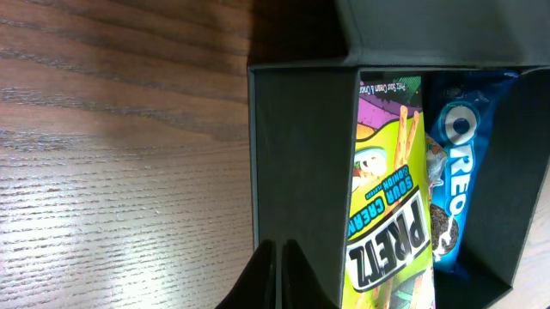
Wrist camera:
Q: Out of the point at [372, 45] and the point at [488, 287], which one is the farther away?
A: For the point at [372, 45] versus the point at [488, 287], the deeper object is the point at [488, 287].
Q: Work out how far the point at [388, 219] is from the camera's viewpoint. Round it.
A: The depth at the point at [388, 219] is 0.15 meters.
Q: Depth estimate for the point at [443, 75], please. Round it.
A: Seen from the camera, the point at [443, 75] lies at a depth of 0.21 meters.
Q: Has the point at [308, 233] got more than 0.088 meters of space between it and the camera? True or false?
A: true
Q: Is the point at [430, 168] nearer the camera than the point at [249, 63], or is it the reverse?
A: Out of the point at [430, 168] and the point at [249, 63], closest to the camera is the point at [249, 63].
